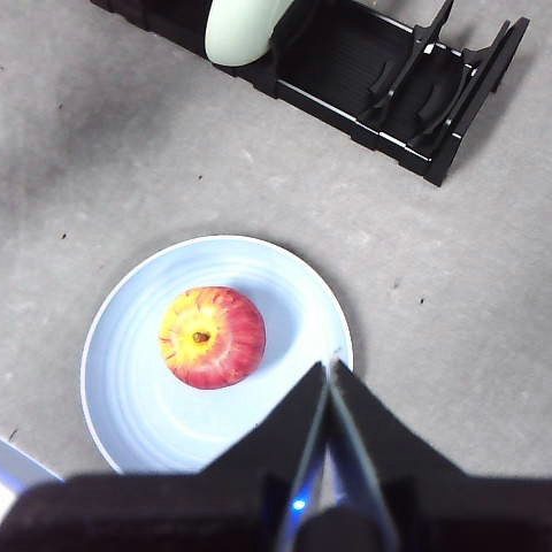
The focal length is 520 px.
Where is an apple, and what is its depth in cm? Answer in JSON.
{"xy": [213, 328], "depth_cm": 35.6}
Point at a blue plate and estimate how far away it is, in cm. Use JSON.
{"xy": [152, 422], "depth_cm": 39.1}
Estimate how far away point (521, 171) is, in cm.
44.8
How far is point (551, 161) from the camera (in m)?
0.449
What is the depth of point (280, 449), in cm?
8.6
